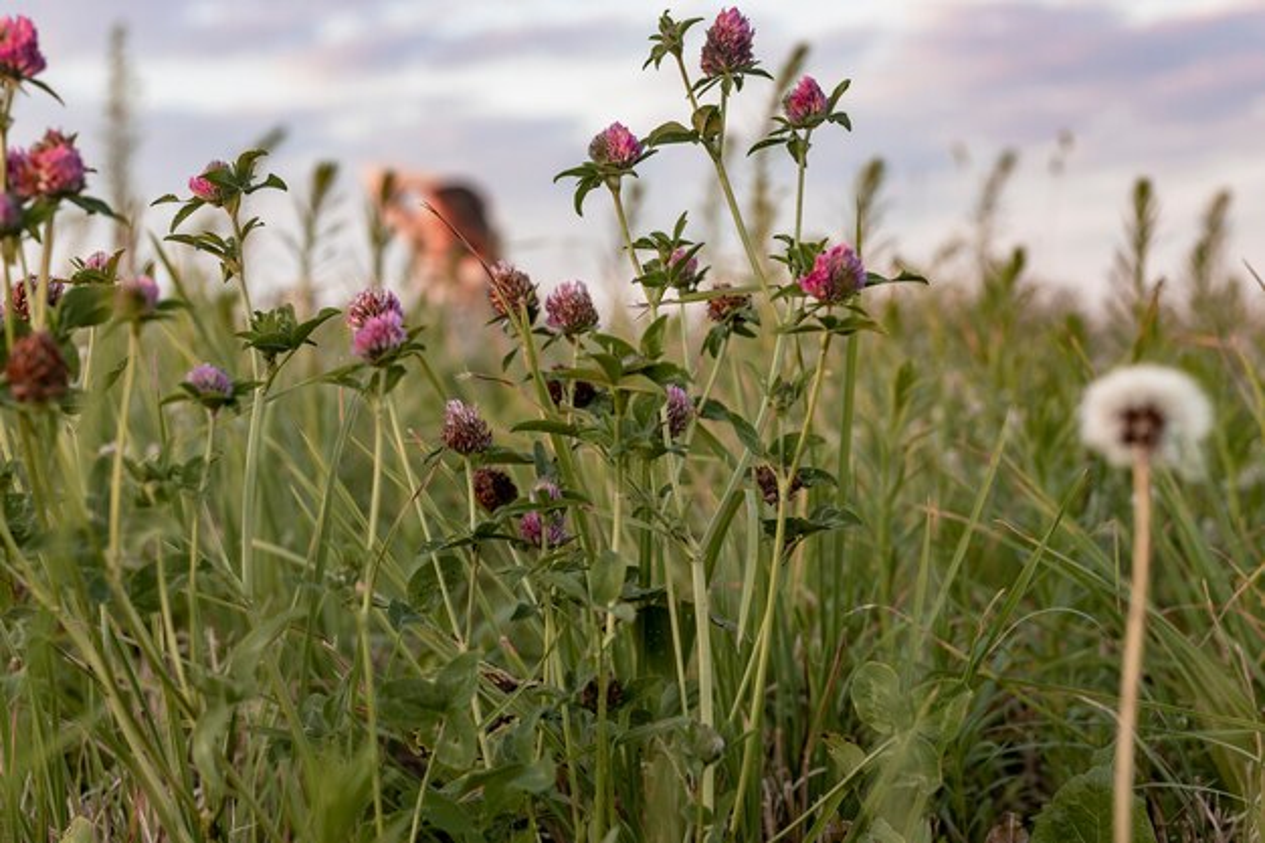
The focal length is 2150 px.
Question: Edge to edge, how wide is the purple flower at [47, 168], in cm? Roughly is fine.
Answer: 3 cm

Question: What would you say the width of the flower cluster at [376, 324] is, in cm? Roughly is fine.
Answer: 3 cm

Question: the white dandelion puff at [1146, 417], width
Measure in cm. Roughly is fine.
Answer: 4 cm

